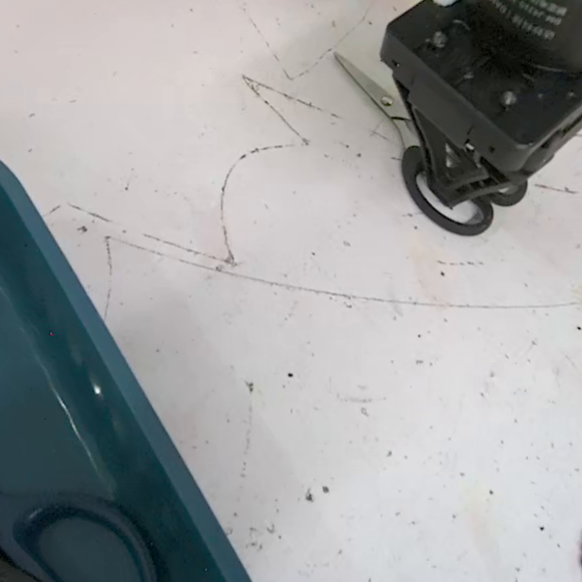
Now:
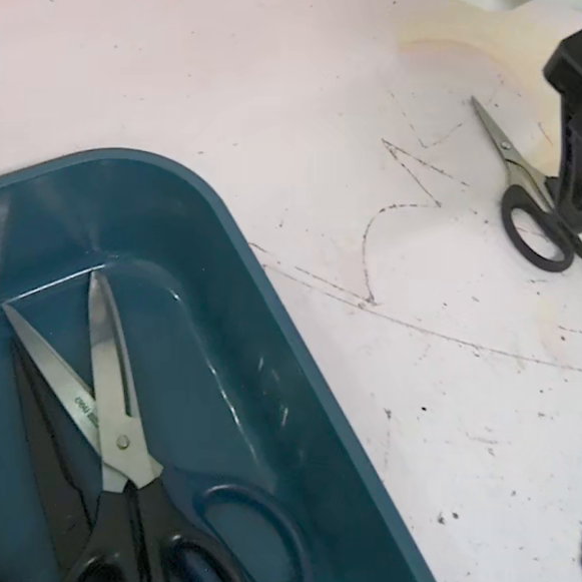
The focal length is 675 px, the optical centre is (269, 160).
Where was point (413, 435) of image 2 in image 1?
[278, 406]
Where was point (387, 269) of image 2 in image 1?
[247, 223]
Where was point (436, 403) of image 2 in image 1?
[303, 366]
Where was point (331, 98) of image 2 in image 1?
[183, 35]
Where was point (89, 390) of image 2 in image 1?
out of view
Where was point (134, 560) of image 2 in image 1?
out of view
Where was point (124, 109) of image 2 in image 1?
out of view
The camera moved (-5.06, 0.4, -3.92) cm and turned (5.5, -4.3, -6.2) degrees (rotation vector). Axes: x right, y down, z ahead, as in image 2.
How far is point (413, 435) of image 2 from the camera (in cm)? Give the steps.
Match in image 1: (278, 406)
Lens distortion: small, but non-square pixels can throw off triangulation
Depth: about 29.1 cm
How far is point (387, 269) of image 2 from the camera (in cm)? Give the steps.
Match in image 1: (247, 223)
Lens distortion: small, but non-square pixels can throw off triangulation
Depth: about 33.8 cm
